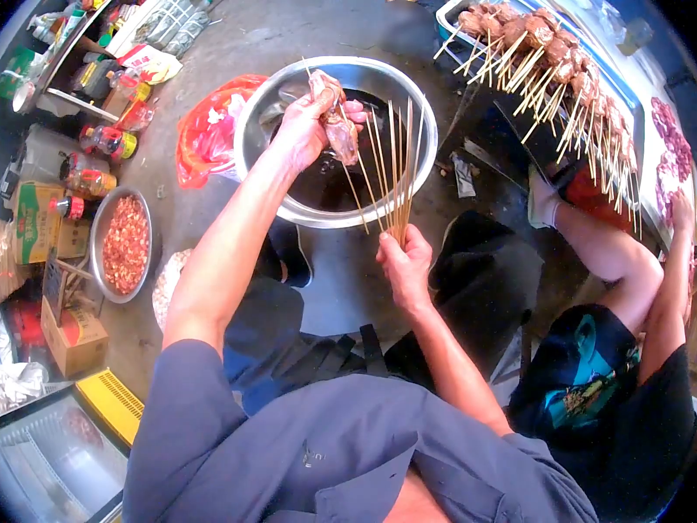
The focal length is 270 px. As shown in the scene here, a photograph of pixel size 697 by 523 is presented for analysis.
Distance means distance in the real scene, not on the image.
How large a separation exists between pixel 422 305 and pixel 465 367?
111 millimetres

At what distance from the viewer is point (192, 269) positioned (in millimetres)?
254

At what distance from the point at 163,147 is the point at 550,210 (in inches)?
53.93

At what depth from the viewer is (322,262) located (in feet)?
2.65

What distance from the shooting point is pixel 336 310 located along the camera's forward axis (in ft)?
2.60

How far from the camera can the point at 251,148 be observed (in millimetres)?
459

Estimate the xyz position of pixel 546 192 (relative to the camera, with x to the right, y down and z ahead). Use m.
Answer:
(0.503, -0.177, 0.525)

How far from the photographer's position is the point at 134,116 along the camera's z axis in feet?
2.33

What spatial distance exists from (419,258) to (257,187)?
226mm

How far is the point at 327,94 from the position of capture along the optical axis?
1.029ft

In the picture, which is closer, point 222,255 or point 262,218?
point 222,255

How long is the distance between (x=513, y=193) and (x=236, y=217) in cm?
83.5

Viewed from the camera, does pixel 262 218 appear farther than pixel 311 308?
No

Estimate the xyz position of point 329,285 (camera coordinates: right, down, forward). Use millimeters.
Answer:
(-57, 71, 799)

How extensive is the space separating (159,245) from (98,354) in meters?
0.71

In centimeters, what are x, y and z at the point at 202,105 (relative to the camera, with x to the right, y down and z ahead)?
(-39.4, -43.5, 56.6)

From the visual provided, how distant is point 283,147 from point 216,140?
1.466 feet

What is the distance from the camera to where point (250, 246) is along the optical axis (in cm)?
30.3

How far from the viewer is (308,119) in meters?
0.30

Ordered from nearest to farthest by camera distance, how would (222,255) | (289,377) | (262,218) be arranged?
(222,255)
(262,218)
(289,377)

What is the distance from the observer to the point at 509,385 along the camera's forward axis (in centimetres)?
76.3

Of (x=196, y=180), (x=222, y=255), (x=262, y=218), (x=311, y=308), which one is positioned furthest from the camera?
(x=311, y=308)

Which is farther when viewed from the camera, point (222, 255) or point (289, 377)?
point (289, 377)
